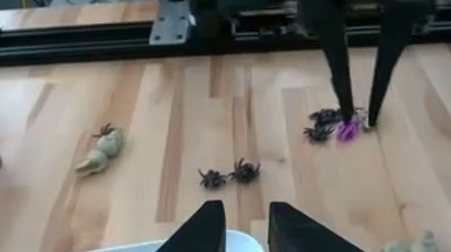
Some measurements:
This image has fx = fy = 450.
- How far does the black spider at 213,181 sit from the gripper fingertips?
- approx. 13 inches
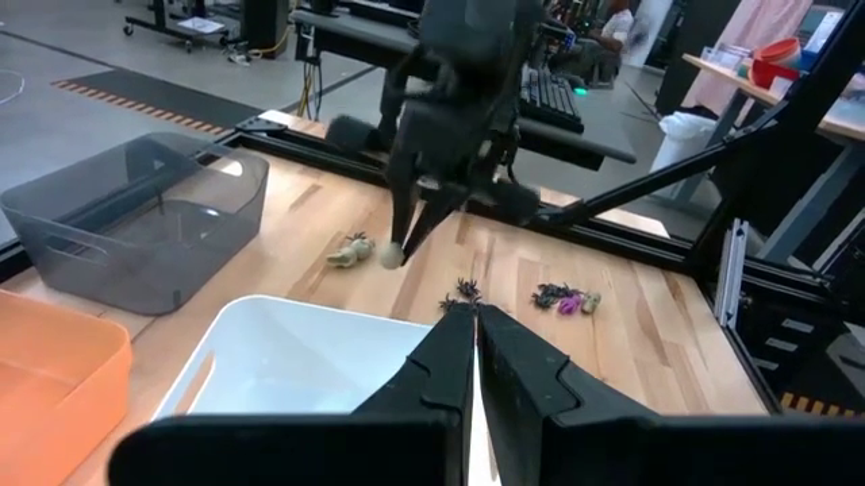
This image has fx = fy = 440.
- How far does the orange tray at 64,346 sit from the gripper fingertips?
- approx. 13 inches
